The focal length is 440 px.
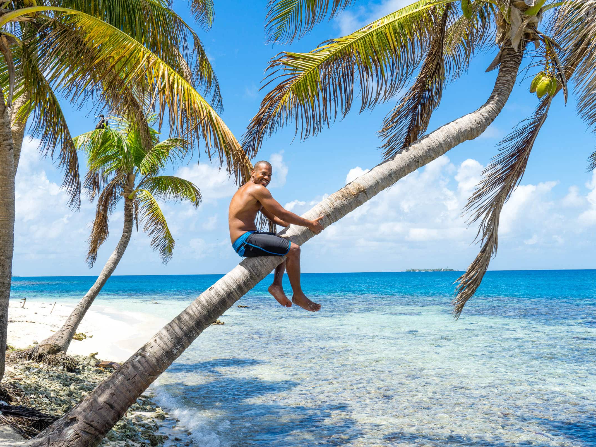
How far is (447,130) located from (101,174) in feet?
31.8

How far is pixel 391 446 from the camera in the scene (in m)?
6.70

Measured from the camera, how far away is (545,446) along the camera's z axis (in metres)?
6.87

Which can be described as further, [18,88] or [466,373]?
[466,373]

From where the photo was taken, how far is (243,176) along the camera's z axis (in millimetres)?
4380

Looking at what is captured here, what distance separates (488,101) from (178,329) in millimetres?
3935

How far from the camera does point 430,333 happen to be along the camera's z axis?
18.7m

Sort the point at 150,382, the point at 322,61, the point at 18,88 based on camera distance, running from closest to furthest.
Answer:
the point at 150,382, the point at 322,61, the point at 18,88

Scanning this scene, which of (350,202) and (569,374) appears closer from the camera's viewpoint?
(350,202)

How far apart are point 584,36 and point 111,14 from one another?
5.66 metres

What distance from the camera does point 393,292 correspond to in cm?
5389

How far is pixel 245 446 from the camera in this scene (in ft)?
21.9

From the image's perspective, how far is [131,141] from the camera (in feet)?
35.7

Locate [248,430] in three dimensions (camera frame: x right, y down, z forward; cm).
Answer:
(-82, 343, 734)

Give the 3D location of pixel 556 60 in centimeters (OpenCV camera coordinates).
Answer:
(275, -174, 478)

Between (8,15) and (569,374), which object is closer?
(8,15)

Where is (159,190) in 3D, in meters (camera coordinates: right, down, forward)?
(-3.70, -0.87, 11.71)

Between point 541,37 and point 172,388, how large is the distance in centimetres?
936

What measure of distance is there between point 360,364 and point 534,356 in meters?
5.72

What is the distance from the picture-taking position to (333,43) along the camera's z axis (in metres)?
4.78

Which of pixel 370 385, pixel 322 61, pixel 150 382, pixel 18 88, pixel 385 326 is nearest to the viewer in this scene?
pixel 150 382

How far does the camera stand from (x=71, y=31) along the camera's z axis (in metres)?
5.01

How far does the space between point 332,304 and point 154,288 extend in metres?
48.5
